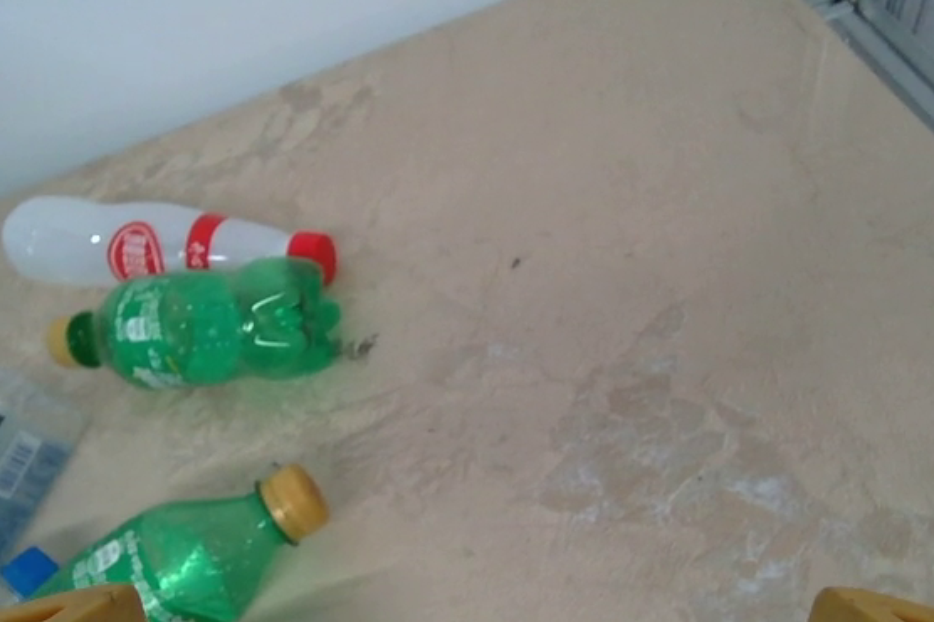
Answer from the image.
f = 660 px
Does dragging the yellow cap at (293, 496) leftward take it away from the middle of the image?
yes
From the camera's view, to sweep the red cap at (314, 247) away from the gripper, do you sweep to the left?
yes
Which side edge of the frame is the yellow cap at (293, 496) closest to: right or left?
left
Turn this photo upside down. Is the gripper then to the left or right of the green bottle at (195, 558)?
left
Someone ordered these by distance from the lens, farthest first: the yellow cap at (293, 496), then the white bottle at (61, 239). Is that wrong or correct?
wrong
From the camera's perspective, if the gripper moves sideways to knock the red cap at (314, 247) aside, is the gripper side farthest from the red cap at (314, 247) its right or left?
right
